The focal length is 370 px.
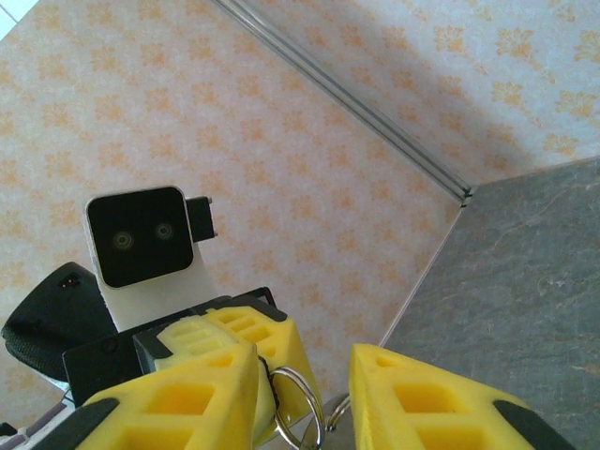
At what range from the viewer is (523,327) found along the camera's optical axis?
1.548 ft

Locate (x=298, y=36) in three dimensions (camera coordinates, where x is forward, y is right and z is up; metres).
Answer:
(0.753, -0.011, 0.384)

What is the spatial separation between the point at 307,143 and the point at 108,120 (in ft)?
1.33

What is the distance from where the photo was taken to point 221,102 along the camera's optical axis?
30.12 inches

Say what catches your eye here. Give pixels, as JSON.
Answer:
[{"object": "silver keyring", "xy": [302, 411]}]

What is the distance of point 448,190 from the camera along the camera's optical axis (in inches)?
34.31

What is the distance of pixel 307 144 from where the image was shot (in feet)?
2.64

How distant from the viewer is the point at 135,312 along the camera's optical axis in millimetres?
165

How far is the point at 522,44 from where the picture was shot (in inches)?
18.86

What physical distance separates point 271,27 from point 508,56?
0.48 m

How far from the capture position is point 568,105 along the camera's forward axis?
0.51 meters

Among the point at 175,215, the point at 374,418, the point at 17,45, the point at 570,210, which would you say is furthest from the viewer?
the point at 17,45

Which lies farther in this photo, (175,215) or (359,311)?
(359,311)

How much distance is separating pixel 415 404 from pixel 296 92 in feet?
2.61

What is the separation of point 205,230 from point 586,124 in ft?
1.91

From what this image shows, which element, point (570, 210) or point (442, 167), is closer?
point (570, 210)

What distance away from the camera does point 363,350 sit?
8.5 centimetres

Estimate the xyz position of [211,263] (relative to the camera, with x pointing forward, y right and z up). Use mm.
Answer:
(749, -189, -86)
